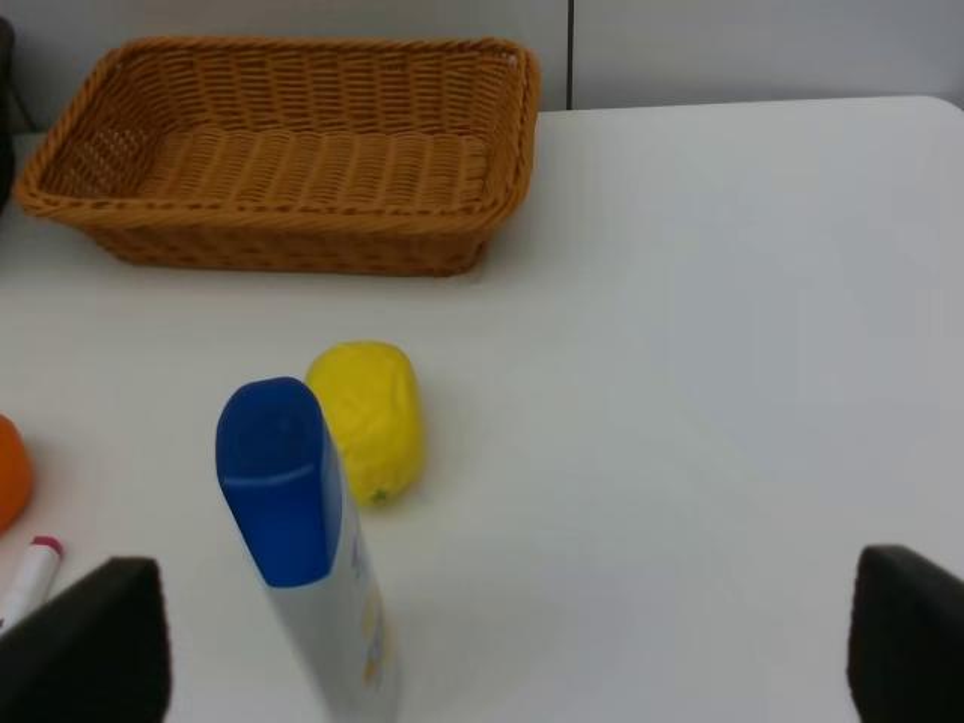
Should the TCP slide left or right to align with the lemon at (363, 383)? Left
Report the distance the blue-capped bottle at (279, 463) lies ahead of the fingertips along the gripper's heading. 12.0 centimetres
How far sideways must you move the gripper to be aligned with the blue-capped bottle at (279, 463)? 5.9 centimetres to the left
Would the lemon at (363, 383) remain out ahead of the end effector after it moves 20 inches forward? No
